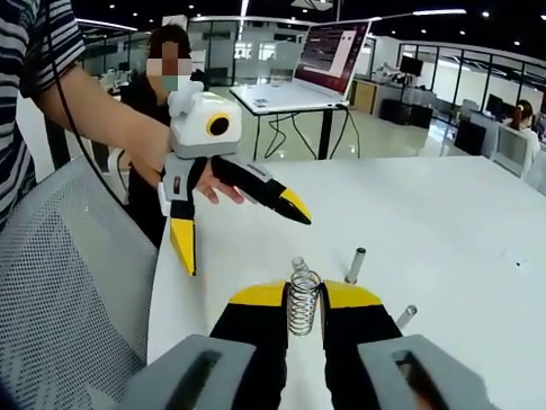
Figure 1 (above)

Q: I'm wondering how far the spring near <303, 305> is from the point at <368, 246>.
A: ~28.2 centimetres
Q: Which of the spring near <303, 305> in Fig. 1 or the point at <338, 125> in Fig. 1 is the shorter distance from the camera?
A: the spring near <303, 305> in Fig. 1
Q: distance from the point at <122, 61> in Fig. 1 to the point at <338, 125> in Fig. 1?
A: ~494.4 centimetres
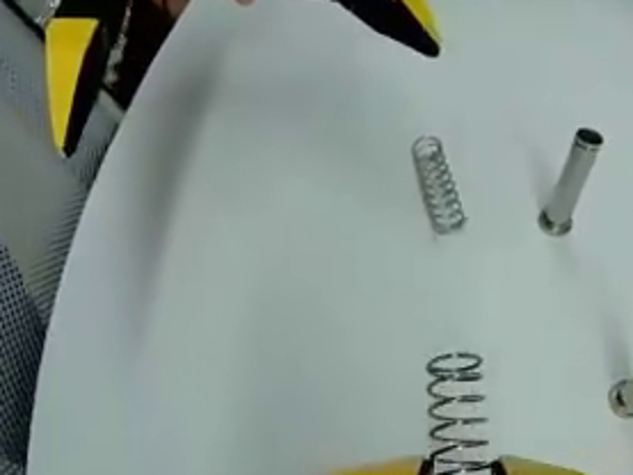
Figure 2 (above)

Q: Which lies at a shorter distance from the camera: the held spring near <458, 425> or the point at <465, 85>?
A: the held spring near <458, 425>
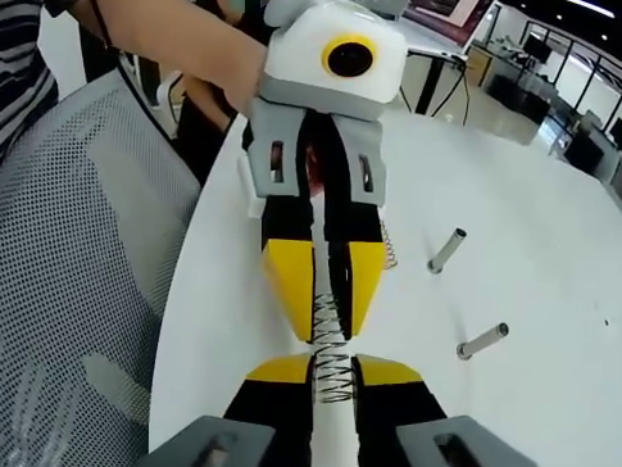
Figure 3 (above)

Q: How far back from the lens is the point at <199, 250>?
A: ~24.9 centimetres
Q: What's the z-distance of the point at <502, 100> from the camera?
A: ~329.4 centimetres
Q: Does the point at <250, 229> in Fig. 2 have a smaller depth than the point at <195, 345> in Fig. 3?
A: no
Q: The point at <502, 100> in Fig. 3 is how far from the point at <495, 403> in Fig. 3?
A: ~493.4 centimetres
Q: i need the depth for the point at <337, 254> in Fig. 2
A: ~22.4 centimetres
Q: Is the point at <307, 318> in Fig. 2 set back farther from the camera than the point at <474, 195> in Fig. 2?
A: no
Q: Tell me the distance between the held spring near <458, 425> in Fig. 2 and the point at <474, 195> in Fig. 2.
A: ~12.1 centimetres
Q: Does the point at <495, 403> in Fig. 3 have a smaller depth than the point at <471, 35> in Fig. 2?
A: yes
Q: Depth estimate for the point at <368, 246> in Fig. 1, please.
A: ~36.7 centimetres
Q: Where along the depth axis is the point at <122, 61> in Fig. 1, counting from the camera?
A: ~388.7 centimetres
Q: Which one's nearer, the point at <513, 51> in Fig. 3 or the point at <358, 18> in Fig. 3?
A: the point at <358, 18> in Fig. 3
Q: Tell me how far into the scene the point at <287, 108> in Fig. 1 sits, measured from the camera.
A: ~55.5 centimetres
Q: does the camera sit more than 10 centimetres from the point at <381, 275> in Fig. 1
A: yes
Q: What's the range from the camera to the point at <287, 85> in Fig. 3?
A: ~12.4 centimetres
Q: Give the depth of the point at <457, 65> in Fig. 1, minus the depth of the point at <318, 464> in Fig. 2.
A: 328.7 centimetres
